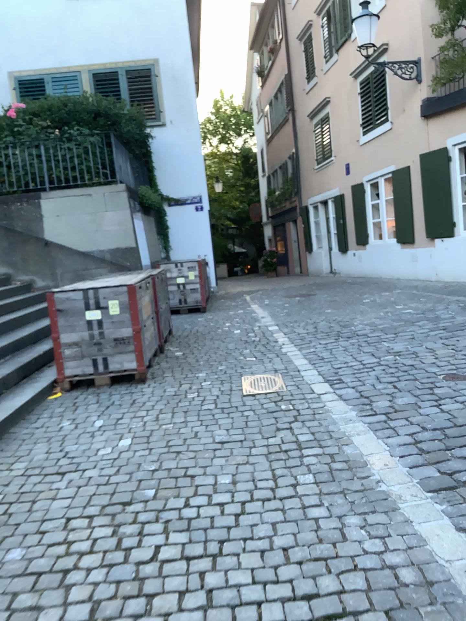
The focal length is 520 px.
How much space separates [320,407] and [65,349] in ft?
8.02

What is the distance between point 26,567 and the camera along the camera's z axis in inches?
86.1

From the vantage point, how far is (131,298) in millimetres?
4848

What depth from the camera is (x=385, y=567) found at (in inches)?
77.5

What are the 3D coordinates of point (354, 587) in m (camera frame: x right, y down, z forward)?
(0.44, 1.02, 1.88)

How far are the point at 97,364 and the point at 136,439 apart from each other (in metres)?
1.52

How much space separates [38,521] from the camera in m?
2.54

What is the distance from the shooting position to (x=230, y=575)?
2020 millimetres

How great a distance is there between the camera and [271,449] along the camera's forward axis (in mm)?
3146

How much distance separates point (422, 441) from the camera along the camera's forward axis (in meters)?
2.96

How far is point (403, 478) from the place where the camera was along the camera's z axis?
2625mm

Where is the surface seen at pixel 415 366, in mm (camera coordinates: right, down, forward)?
(1537, 526, 4375)

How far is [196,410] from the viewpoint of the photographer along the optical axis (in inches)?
156

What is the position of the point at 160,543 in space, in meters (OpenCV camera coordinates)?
(-0.31, 1.04, 2.26)

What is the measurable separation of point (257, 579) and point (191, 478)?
3.08 feet

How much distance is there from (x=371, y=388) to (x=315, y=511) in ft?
5.86

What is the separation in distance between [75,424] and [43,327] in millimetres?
1389

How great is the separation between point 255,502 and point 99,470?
102 cm
